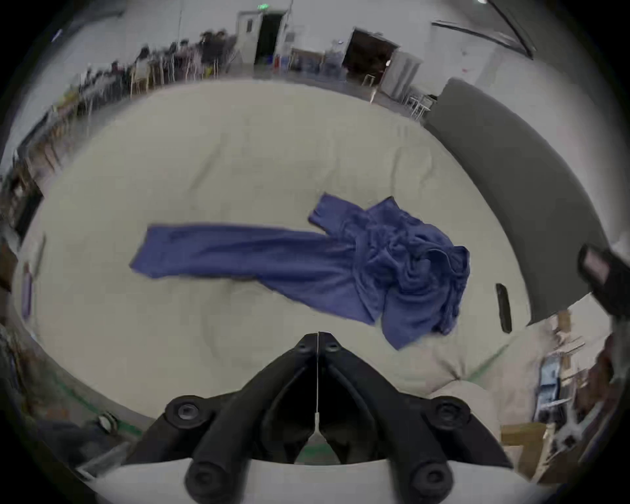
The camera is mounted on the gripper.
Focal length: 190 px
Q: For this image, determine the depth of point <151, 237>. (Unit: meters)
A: 0.216 m
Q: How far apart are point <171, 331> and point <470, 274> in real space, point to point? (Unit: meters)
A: 0.588 m
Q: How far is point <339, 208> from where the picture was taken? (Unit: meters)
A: 0.328 m
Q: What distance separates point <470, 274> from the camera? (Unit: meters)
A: 0.353 m
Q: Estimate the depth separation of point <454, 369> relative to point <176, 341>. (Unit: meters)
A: 0.060 m
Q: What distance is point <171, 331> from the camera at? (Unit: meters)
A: 0.170 m
